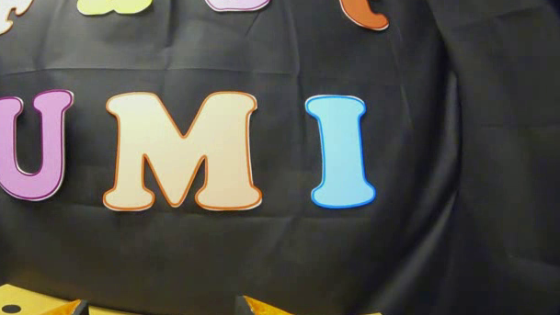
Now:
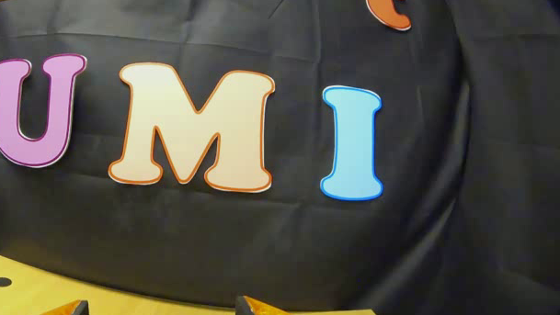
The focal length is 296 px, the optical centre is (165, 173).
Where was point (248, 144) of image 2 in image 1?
[235, 163]
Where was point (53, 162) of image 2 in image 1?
[51, 194]
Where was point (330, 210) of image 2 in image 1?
[324, 220]
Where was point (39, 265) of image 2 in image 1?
[45, 292]
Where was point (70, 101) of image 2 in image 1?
[61, 135]
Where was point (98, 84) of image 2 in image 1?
[87, 117]
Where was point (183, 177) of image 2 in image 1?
[174, 201]
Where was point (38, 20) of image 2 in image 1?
[25, 57]
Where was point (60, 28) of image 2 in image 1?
[46, 63]
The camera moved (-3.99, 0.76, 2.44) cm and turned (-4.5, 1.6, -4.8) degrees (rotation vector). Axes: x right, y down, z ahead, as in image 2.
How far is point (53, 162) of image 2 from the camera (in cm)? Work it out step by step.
Match in image 1: (51, 194)
Lens distortion: too large to triangulate
Depth ~ 67.6 cm
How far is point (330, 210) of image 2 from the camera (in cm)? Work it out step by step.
Match in image 1: (324, 220)
Lens distortion: too large to triangulate
Depth ~ 61.6 cm
